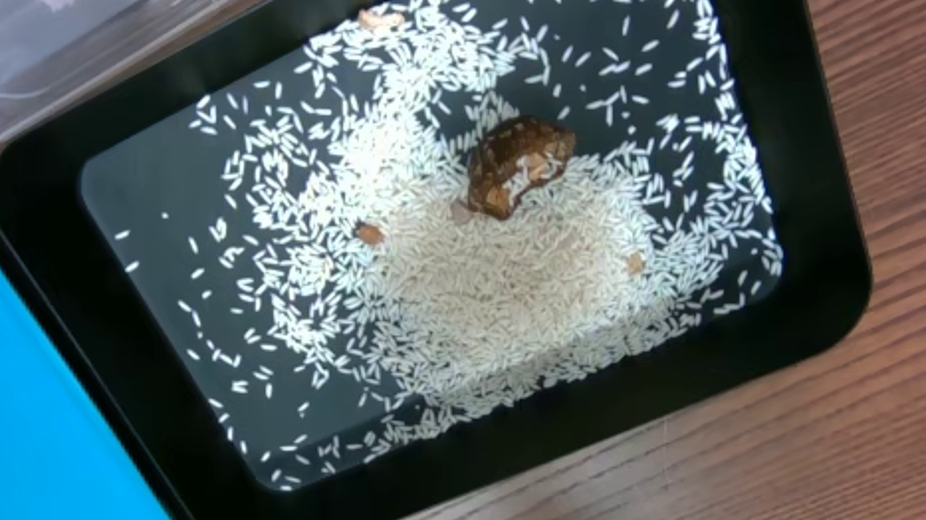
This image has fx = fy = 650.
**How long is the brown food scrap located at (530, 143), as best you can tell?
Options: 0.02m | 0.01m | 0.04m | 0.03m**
0.04m

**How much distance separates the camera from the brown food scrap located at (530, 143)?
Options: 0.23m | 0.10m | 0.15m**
0.23m

